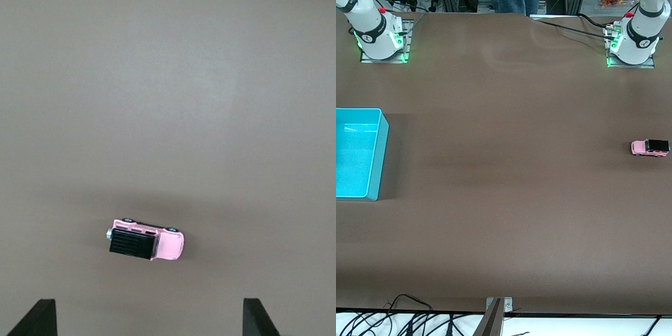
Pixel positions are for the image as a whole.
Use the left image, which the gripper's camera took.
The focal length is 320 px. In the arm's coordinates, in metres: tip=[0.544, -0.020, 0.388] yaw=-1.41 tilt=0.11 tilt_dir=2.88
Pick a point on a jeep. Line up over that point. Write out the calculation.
Jeep: pixel (145, 242)
Spot straight below the gripper: (175, 177)
Offset right in the image ≈ -0.049 m
Offset up in the image ≈ -0.100 m
Image right, in the arm's axes = (cos(yaw), sin(yaw)) = (cos(-1.41), sin(-1.41)) = (0.160, -0.987)
Image up, in the arm's axes = (-sin(yaw), cos(yaw)) = (0.987, 0.160)
Move = offset right × image right + offset up × image up = -0.049 × (0.160, -0.987) + (-0.100) × (0.987, 0.160) = (-0.107, 0.032) m
New position = tip + move = (0.544, -0.020) + (-0.107, 0.032) = (0.437, 0.012) m
Length of the move = √((-0.107)² + 0.032²) = 0.112 m
Already lined up (within 0.02 m)? 0.112 ≥ 0.02, so no
